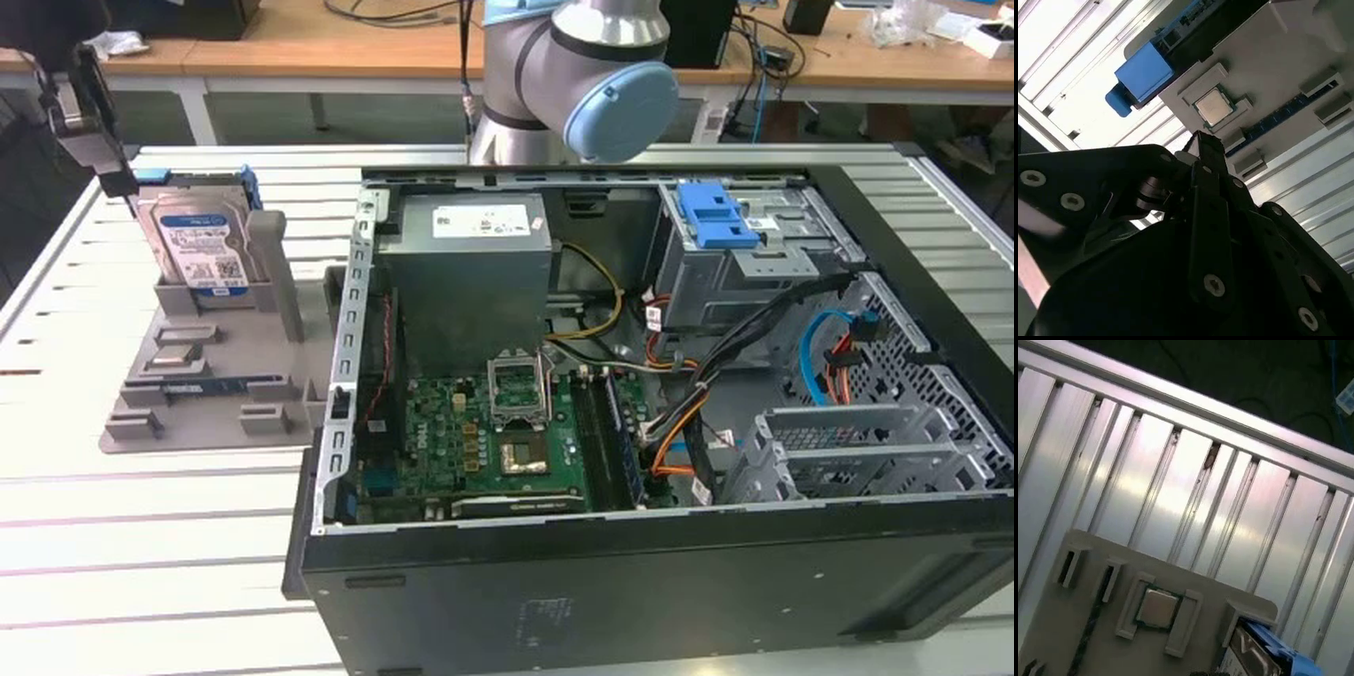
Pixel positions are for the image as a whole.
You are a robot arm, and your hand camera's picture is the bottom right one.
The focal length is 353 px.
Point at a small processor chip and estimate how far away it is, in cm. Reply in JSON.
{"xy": [1157, 609], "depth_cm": 31.3}
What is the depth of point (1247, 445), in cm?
33.3
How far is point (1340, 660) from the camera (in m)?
0.34
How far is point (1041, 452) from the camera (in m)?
0.33
